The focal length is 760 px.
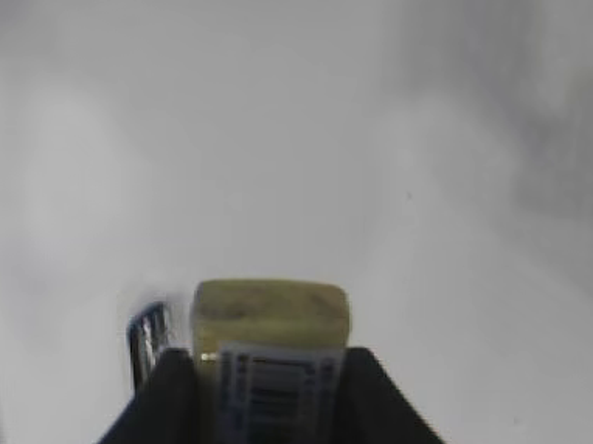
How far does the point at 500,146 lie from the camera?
210mm

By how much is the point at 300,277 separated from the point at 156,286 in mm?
42

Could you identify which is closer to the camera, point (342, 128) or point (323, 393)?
point (323, 393)

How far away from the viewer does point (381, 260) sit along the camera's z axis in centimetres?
21.5

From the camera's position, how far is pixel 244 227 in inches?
8.53

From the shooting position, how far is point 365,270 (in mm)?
216

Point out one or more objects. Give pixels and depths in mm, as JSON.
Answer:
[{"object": "eraser", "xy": [269, 387], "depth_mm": 102}]

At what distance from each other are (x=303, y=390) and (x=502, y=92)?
13.2cm

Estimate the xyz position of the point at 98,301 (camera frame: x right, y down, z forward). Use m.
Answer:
(-0.058, 0.023, 0.221)

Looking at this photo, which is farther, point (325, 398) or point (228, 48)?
point (228, 48)

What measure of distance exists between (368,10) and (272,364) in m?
0.134

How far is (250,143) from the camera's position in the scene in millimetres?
214

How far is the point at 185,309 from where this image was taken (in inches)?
8.67

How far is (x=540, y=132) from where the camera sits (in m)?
0.209

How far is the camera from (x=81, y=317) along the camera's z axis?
22.2 cm

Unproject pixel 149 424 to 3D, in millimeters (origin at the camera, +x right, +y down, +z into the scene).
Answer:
(-18, 24, 92)
